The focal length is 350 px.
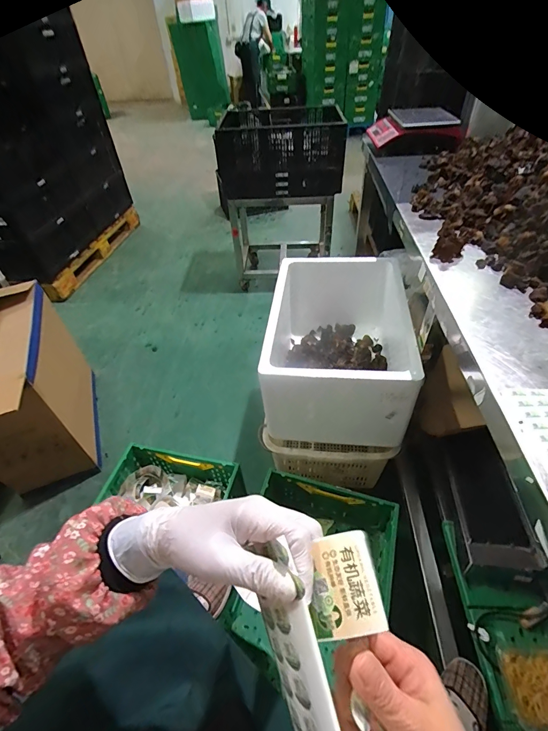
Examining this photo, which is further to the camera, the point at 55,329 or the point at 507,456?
the point at 55,329

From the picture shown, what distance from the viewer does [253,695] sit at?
485 millimetres

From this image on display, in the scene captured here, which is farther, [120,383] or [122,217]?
[122,217]

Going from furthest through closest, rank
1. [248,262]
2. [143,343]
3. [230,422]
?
[248,262] > [143,343] > [230,422]

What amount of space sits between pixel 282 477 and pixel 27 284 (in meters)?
1.203

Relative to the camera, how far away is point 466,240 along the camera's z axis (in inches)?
33.43

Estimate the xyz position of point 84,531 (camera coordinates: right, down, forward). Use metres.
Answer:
(-0.149, 0.130, 0.275)

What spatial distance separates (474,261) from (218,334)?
4.217 ft

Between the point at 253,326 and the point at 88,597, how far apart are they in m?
1.647

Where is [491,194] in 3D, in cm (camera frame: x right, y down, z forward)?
(56.0, -44.0, 90.2)

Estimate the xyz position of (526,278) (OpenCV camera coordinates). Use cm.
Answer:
(51.1, -17.6, 70.7)

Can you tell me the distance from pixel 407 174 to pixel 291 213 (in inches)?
64.26

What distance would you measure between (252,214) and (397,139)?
1384 mm

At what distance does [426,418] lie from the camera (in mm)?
1032

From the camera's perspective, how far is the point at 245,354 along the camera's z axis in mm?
1777

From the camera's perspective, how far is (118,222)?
2503 mm

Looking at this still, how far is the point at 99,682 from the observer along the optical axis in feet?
1.338

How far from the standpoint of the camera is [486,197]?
0.903 metres

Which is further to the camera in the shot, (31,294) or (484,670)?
(31,294)

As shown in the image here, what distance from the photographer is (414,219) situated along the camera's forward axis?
3.213ft

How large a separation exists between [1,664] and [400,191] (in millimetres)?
1275

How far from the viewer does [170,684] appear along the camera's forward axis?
0.446m

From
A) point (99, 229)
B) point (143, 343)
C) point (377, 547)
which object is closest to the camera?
point (377, 547)
